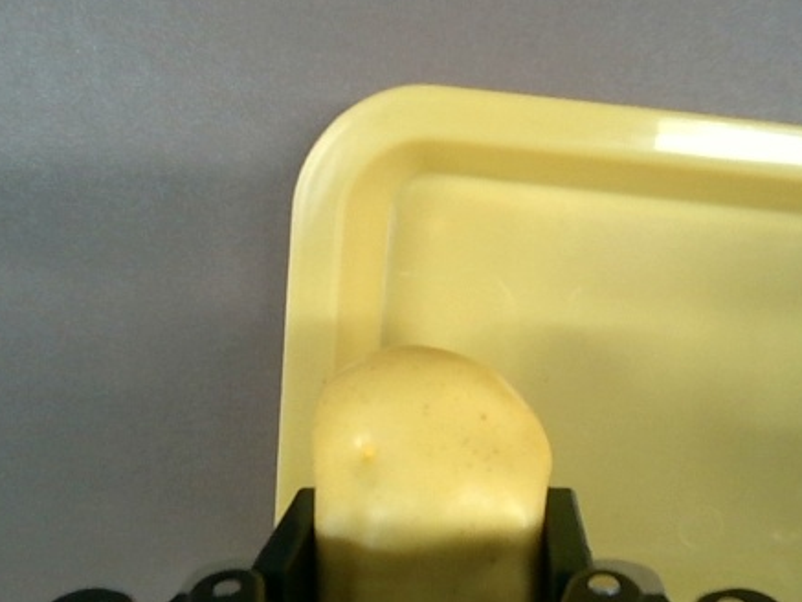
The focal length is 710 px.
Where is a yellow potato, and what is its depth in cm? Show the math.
Pixel: (432, 509)
Opposite edges: (314, 521), (544, 521)
Apparent span = 544 − 314 = 230 px
Actual span ≈ 4.4 cm
Distance from the camera = focal length × actual span ÷ apparent span = 710 × 4.4 ÷ 230 = 13.6 cm
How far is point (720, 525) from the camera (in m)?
0.24
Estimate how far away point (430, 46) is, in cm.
21.9
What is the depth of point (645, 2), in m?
0.21
